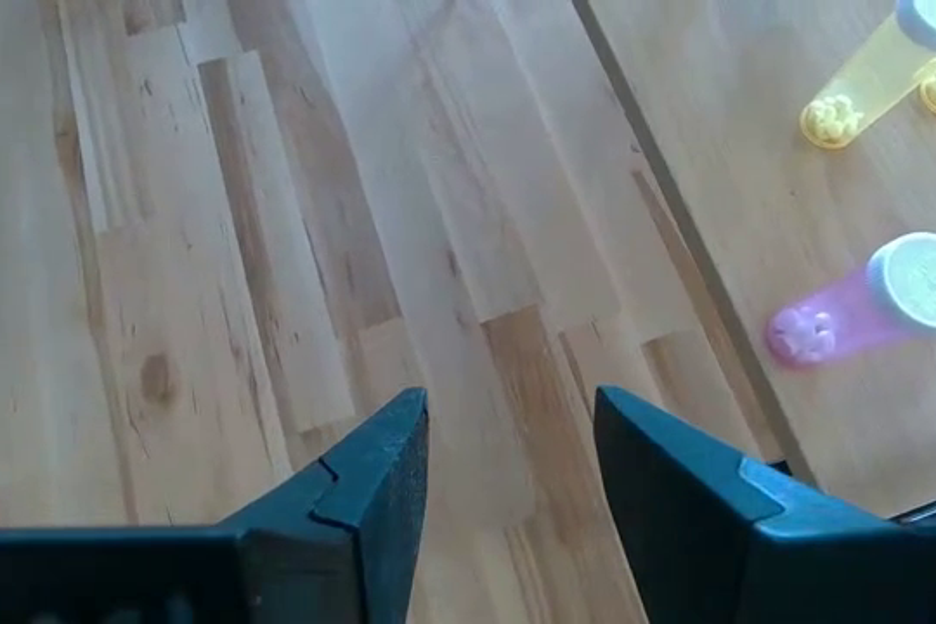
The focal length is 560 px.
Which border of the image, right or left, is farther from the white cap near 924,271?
left
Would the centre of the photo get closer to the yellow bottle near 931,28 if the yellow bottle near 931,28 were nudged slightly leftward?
yes
